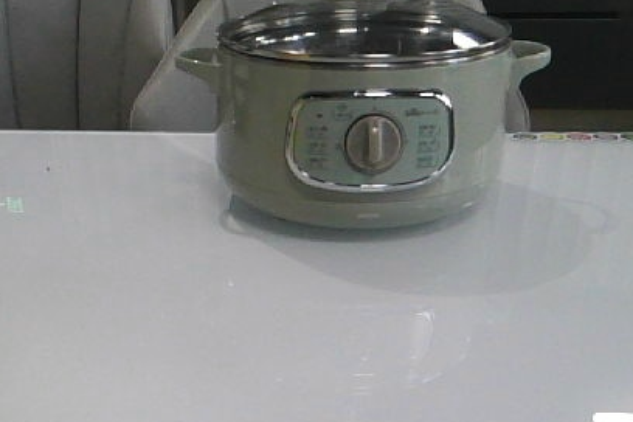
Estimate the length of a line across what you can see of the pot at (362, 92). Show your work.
True span ~ 25.8 cm
Edge pixels: (220, 25), (493, 179)
Apparent span = sqrt((493 - 220)**2 + (179 - 25)**2) = 313 px
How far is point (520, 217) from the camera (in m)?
0.64
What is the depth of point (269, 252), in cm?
59.2
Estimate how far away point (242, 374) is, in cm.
44.5
